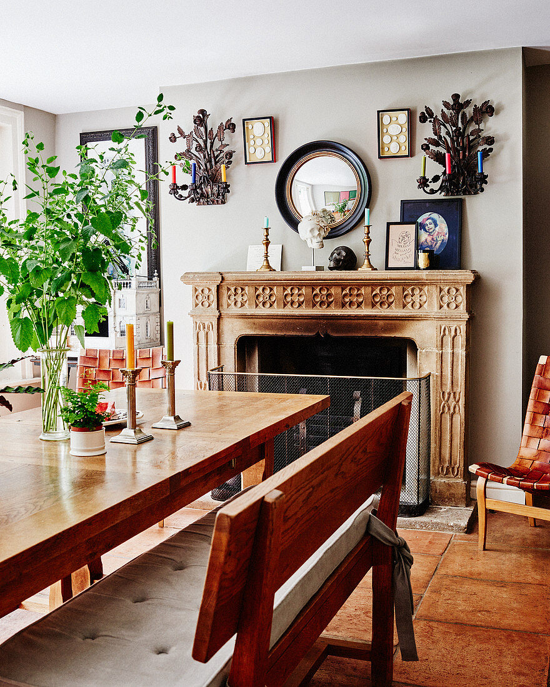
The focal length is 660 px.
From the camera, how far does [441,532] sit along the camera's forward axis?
11.4 ft

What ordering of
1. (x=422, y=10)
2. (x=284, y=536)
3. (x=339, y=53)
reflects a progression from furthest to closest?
(x=339, y=53) > (x=422, y=10) > (x=284, y=536)

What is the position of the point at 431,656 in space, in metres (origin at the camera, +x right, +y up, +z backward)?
(0.52, -1.05, -2.22)

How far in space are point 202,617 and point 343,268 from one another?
3130 mm

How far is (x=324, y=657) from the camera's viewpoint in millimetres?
1954

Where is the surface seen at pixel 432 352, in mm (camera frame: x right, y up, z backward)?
(899, -52, -3779)

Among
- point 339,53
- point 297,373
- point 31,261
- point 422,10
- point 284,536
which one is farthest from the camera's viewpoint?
point 297,373

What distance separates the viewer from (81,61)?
3.93 meters

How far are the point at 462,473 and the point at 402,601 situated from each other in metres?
2.07

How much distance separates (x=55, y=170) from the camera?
171 centimetres

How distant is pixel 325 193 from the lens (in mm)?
4141

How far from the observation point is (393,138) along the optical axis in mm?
3943

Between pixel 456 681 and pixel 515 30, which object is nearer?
pixel 456 681

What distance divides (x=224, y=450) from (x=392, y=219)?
8.57 ft

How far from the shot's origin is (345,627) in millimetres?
2424

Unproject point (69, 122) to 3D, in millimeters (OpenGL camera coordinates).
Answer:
(-1620, 1748, -5234)

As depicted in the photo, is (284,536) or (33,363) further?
(33,363)

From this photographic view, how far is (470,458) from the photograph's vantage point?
3.92 m

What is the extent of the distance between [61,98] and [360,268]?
257 centimetres

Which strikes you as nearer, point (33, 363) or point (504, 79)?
point (504, 79)

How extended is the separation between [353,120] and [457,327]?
4.66 feet

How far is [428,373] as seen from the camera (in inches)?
148

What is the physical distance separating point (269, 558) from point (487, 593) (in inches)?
79.6
